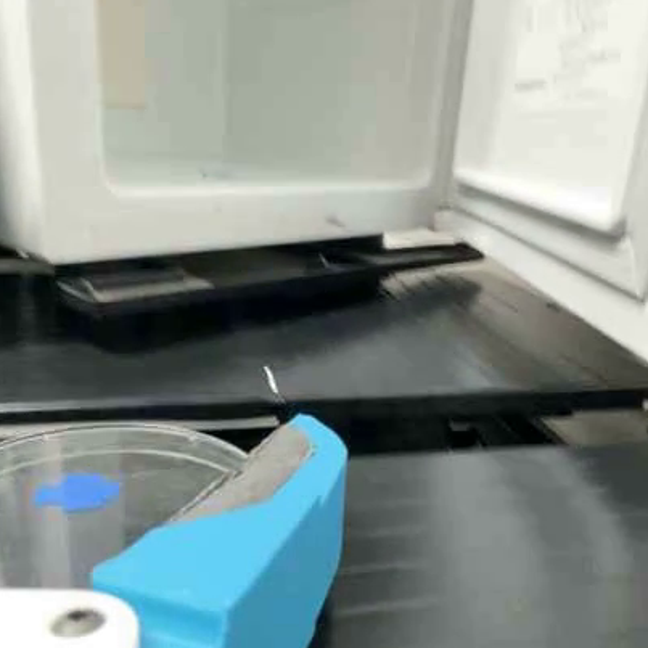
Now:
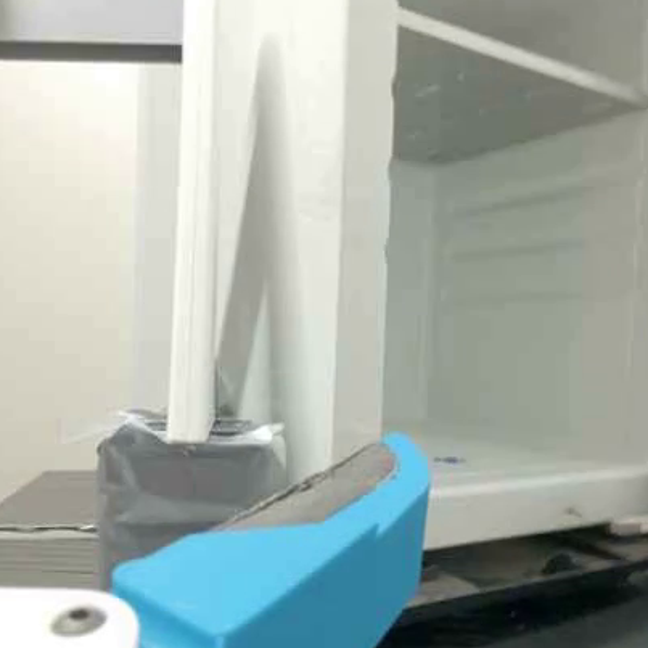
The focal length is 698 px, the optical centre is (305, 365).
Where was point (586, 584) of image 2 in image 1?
[333, 285]
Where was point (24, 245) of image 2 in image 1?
out of view
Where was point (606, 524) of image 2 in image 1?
[373, 238]
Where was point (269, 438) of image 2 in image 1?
out of view
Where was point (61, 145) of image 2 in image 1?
out of view
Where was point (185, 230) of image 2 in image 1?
out of view
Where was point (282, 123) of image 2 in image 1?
out of view
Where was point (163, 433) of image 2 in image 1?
out of view
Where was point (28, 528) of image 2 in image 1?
out of view
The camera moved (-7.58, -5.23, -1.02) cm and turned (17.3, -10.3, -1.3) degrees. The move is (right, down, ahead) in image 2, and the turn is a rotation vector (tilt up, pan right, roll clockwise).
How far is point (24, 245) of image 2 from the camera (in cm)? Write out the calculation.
In image 1: out of view, so can't triangulate
Depth ~ 121.4 cm
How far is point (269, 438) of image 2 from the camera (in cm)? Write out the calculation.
In image 1: out of view, so can't triangulate
Depth ~ 36.5 cm
